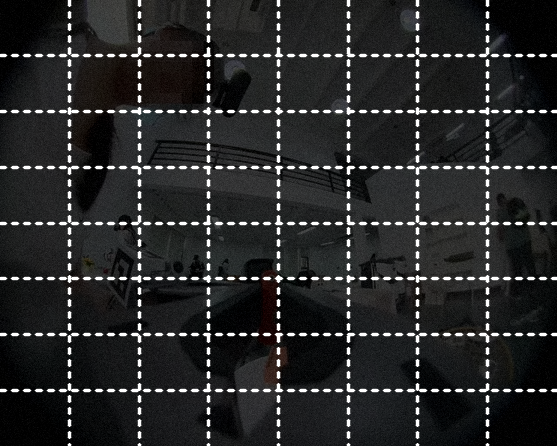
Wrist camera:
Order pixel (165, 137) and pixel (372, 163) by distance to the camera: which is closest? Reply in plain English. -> It's pixel (165, 137).
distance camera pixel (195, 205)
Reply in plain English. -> Approximately 3.15 m.
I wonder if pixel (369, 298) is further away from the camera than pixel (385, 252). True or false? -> False.
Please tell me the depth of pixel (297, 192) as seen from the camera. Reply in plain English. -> That's 2.71 m.
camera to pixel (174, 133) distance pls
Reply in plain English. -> That's 2.38 m.
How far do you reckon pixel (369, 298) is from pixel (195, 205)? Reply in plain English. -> It comes to 3.93 m.
